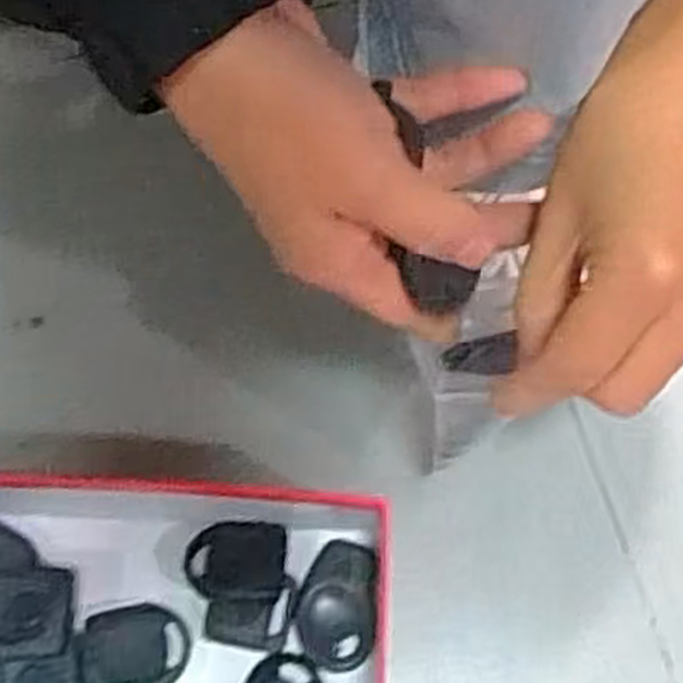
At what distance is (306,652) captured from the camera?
395 mm

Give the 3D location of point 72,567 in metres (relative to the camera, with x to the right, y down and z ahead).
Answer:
(-0.103, 0.084, 0.401)

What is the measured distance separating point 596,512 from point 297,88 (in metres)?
0.261

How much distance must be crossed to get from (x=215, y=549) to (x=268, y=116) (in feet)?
0.740

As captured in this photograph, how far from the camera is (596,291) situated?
253mm

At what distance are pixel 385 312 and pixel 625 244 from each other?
75 mm

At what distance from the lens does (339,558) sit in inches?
15.86

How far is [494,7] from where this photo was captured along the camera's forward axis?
10.21 inches

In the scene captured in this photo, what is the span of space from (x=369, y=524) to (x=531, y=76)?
0.205 metres

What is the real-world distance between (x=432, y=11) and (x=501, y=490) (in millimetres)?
215

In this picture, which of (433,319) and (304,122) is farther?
(433,319)

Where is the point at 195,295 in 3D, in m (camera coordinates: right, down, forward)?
(-0.066, -0.023, 0.446)

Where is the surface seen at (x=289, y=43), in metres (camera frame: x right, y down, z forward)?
(-0.012, -0.072, 0.222)

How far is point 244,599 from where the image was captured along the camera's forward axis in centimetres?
40.1

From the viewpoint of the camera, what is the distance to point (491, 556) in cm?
41.6

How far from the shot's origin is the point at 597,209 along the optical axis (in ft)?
0.855

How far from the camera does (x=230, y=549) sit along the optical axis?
0.406m

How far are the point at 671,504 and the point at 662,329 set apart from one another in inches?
7.03

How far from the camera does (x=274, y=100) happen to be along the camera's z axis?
0.743 ft
